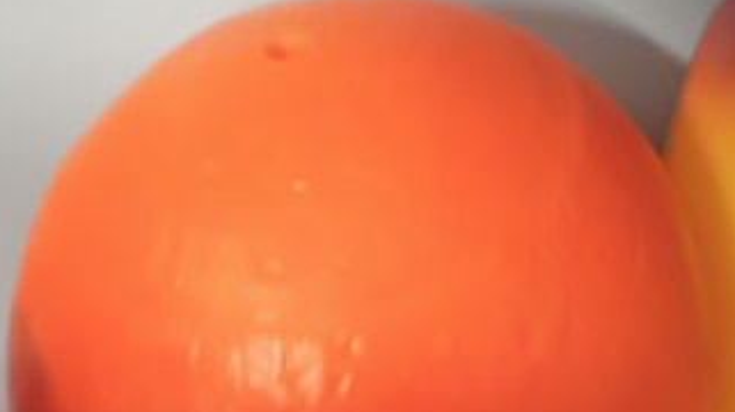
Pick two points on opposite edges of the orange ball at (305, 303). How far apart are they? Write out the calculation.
Physical size ≈ 6.3 cm
Endpoints: (17, 303), (694, 303)
Size in the image = 694 − 17 = 677 px
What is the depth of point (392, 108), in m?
0.100
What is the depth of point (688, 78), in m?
0.139
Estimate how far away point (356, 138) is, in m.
0.098
